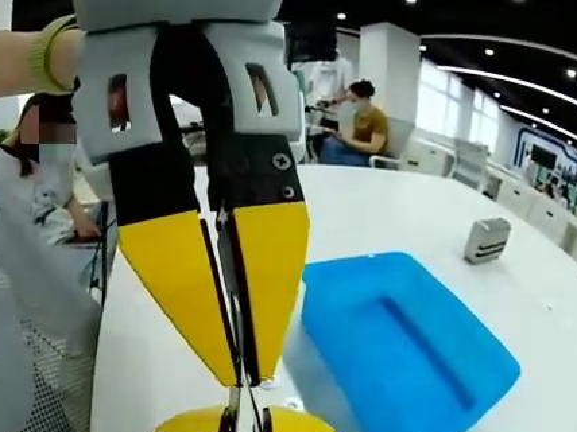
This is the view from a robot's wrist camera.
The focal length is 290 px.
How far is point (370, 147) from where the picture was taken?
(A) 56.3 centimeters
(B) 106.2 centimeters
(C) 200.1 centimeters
C
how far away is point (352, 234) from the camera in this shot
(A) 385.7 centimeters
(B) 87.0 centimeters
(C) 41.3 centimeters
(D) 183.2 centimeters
C
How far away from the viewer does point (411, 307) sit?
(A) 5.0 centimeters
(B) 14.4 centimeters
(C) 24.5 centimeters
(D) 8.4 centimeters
C
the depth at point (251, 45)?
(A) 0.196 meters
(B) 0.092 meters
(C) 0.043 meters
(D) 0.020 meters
B
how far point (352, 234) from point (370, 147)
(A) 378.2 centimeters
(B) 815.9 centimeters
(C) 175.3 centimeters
C
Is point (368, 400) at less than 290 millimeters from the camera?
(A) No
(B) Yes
B
